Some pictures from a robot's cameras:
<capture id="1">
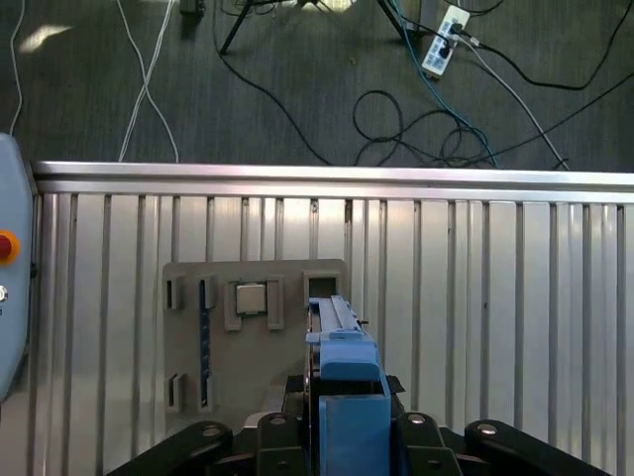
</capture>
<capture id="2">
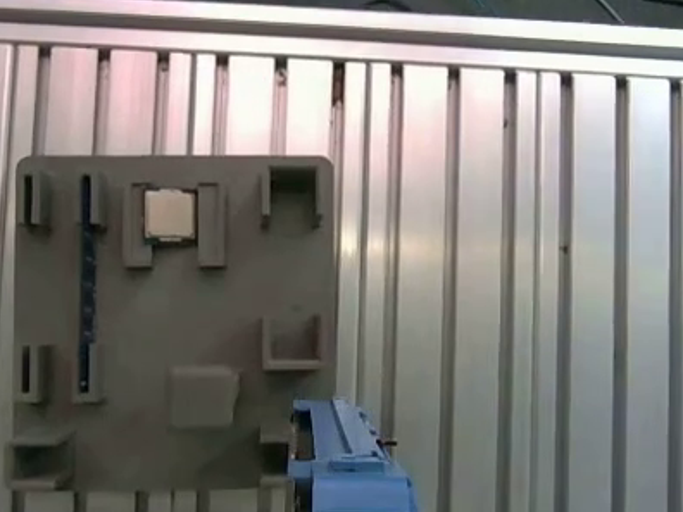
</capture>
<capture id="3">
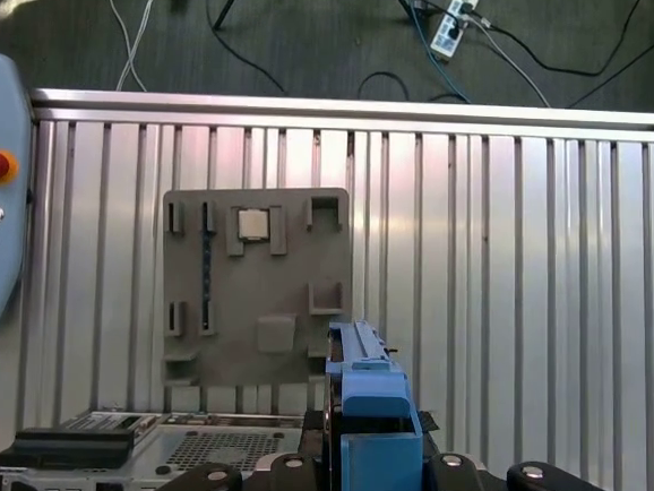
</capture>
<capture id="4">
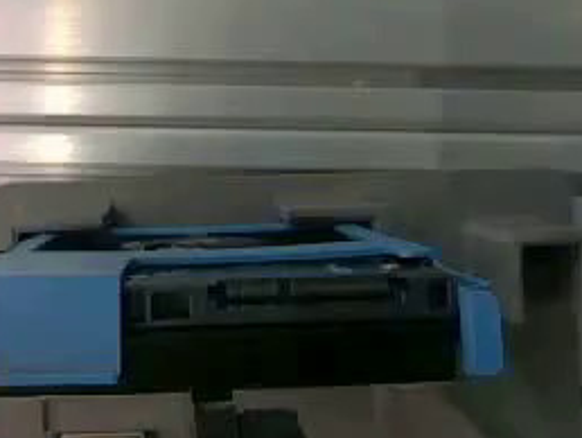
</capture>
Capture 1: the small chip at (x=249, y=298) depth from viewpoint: 43 cm
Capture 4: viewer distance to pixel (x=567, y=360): 35 cm
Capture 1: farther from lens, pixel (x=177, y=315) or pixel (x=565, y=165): Pixel (x=565, y=165)
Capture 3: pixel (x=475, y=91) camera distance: 142 cm
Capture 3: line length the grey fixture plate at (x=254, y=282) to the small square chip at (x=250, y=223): 7 cm
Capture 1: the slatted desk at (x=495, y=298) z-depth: 45 cm
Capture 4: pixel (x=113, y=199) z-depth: 33 cm
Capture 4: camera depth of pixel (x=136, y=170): 33 cm
